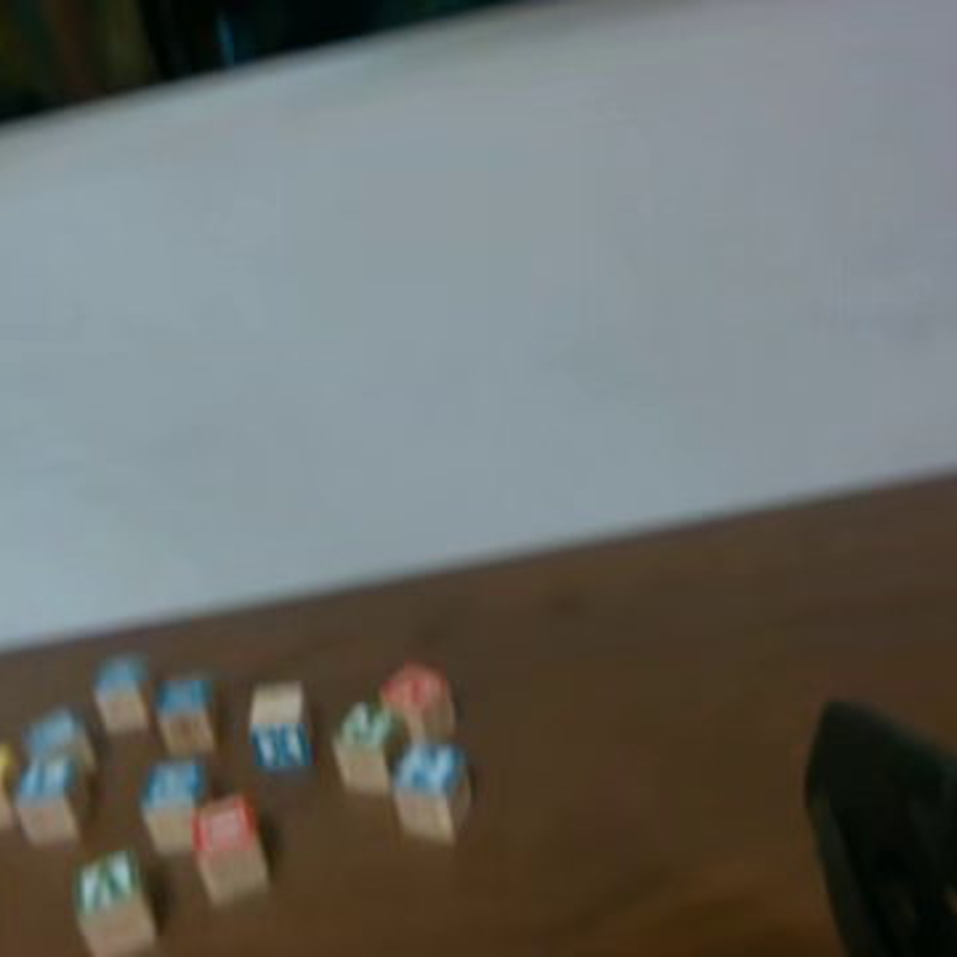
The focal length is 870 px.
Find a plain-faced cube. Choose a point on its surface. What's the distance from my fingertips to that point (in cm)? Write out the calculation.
Where the fingertips would meet: pixel (351, 791), depth ≈ 9.5 cm
Plain-faced cube: pixel (429, 785), depth ≈ 42.4 cm
Forward = object depth − fingertip depth = 42.4 − 9.5 = 32.9 cm
Right of the fingertips ≈ 3.8 cm
Down from the fingertips ≈ 11.8 cm
Distance = √(forward² + right² + down²) = √(32.9² + 3.8² + 11.8²) = 35.2 cm
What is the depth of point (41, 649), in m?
0.69
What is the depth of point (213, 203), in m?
0.58
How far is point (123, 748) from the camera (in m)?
0.55
